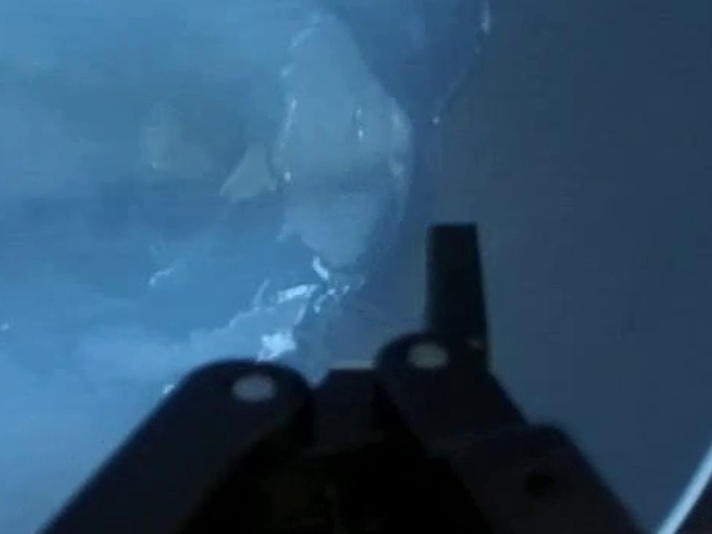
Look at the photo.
Please identify which of the blue bowl located at (130, 114) and pixel (195, 477) is nearest the camera. Tell me briefly.
=> Looks like pixel (195, 477).
What distance is pixel (389, 303) from the camera at? Measure in millimetres. Tell me briefly.
=> Pixel (389, 303) sits about 209 mm away.
Please tell me the depth of pixel (56, 71) as seen from the camera. Measure in millimetres. Tell me briefly.
=> Roughly 196 mm.
i need the depth for pixel (65, 270)
Measure in millimetres. Tell me briefly.
=> I'd estimate 206 mm.
Would you say pixel (104, 195) lies more than 400 mm from where the camera is? Yes or no?
=> No
How far off is pixel (576, 170) from whoever took this picture? Measure in millimetres. Tell me briefly.
=> 182 mm or so.
Find the depth of pixel (90, 165). Measure in millimetres. Tell me briefly.
=> Maybe 202 mm.
